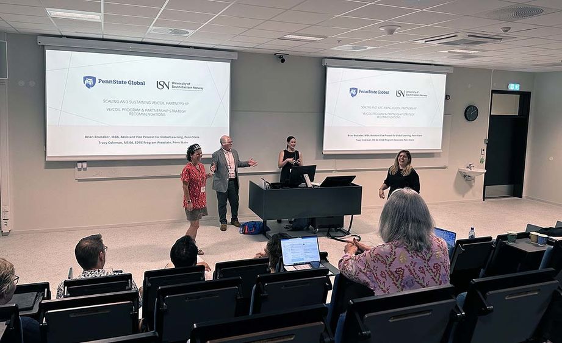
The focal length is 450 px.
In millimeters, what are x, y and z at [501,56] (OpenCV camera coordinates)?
(3624, -1897, 7383)

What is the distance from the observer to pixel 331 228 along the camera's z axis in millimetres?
7027

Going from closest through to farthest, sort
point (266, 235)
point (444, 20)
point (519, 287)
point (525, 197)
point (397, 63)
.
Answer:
point (519, 287)
point (444, 20)
point (266, 235)
point (397, 63)
point (525, 197)

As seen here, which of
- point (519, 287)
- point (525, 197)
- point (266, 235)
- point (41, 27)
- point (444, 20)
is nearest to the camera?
point (519, 287)

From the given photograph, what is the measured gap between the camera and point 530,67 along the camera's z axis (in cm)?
896

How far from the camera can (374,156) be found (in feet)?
28.4

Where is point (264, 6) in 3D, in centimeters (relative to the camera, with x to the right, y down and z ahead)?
(-16, -159, 431)

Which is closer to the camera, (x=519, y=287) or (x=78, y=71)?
(x=519, y=287)

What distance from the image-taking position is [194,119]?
725cm

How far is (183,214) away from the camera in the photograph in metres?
7.36

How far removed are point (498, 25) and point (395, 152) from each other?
13.4 feet

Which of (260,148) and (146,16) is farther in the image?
(260,148)

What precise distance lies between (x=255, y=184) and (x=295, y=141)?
4.01 feet

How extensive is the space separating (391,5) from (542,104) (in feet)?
24.4

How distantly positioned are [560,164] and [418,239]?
898cm

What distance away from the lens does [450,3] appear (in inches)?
158

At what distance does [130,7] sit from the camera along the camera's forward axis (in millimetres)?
4418

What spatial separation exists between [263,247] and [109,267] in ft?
6.48

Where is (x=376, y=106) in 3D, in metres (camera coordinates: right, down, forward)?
(1.80, -1.23, 8.50)

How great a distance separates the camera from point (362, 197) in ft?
28.3

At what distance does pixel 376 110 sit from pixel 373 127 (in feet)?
1.04

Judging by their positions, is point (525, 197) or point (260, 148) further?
point (525, 197)

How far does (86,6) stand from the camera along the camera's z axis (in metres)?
4.41
